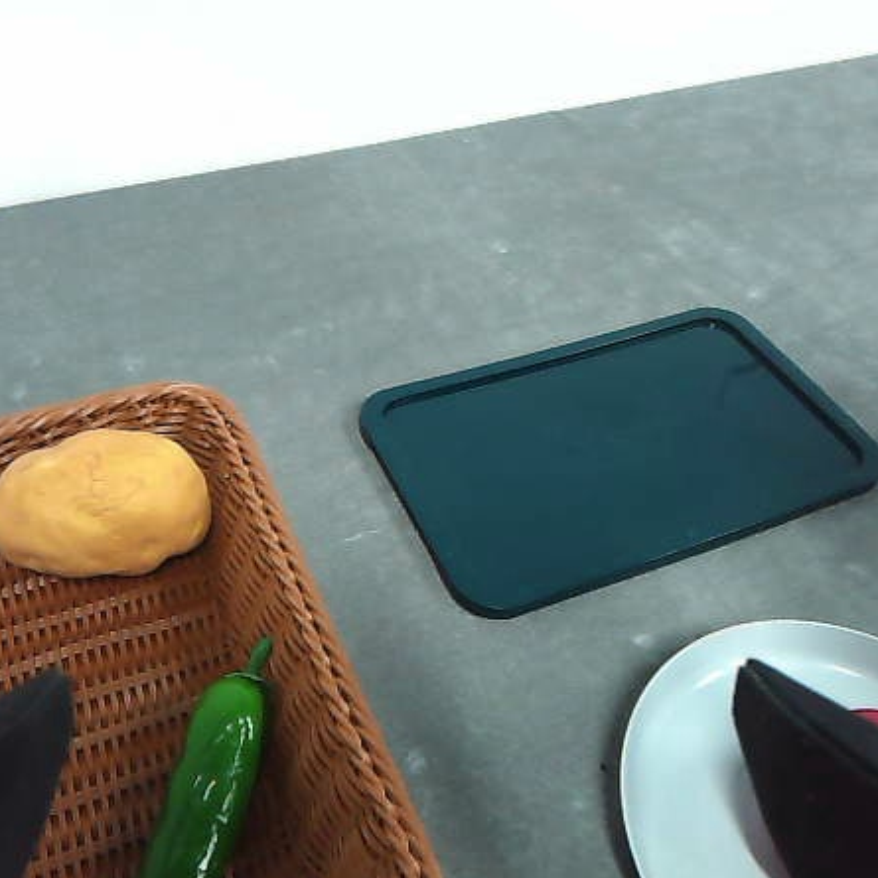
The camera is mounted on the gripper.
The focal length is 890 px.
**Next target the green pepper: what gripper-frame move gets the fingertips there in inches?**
Left 3.0 inches, down 6.1 inches, forward 6.4 inches.

